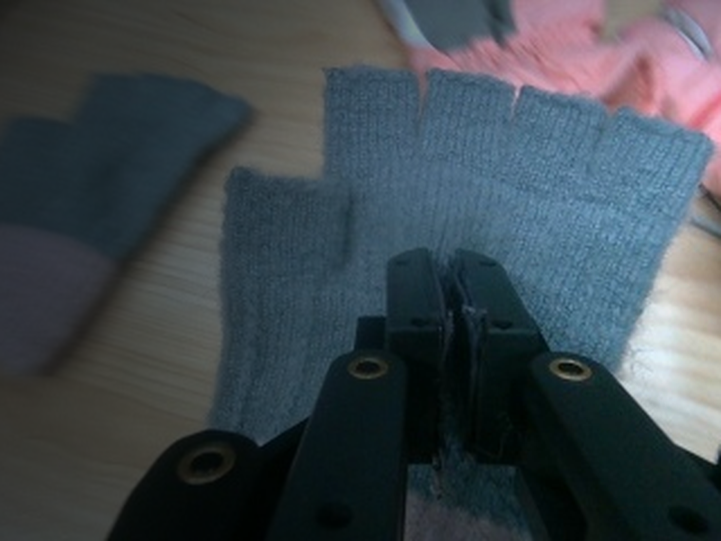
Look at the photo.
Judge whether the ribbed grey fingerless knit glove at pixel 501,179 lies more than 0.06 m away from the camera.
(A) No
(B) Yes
(B)
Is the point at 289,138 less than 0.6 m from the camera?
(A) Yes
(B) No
(A)
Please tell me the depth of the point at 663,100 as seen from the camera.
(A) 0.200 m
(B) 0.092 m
(A)
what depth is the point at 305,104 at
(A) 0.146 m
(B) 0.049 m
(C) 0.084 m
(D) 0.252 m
(D)
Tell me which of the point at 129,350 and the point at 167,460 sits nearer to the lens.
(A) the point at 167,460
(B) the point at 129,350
(A)
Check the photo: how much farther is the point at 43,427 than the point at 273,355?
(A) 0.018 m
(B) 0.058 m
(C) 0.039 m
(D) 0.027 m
(C)
